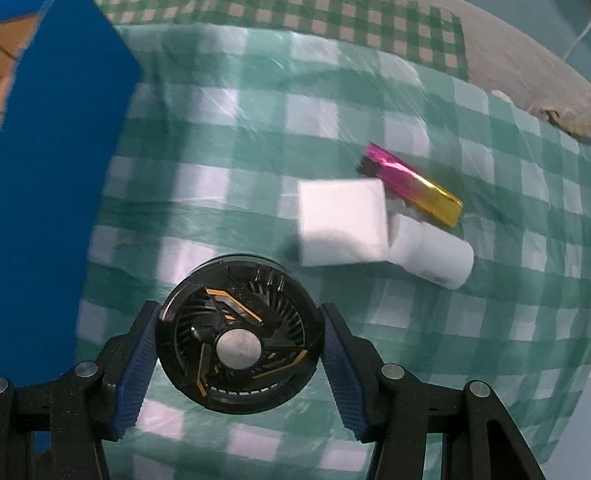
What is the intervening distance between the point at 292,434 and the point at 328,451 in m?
0.033

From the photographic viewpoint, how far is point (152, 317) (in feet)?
0.324

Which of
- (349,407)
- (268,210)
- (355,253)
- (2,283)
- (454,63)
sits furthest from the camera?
(454,63)

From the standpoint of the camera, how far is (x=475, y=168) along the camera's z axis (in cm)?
21.3

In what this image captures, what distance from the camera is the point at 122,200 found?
0.634 ft

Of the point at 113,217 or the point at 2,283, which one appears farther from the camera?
the point at 113,217

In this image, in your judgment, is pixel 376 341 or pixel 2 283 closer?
pixel 2 283

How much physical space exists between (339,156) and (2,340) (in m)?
0.231

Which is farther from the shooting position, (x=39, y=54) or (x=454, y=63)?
(x=454, y=63)

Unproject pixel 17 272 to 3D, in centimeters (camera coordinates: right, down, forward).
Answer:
(-13.8, 1.9, 11.4)

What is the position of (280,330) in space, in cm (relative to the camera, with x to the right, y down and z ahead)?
(-0.4, 3.1, 10.7)

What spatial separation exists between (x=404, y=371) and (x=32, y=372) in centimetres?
20.1

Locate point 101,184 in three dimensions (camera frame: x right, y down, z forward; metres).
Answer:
(-0.133, -0.038, 0.187)

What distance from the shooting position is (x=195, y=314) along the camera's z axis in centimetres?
10.3

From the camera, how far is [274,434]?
7.69 inches

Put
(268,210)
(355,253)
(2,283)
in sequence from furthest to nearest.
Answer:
1. (268,210)
2. (355,253)
3. (2,283)

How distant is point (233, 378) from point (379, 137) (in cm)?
17.9

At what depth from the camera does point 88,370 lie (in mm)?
67

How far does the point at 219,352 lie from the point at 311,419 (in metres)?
0.136

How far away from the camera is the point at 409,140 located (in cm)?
21.0

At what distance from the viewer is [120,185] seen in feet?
0.634

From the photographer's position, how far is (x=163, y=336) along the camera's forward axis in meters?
0.101

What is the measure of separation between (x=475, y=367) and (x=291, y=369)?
0.613 feet
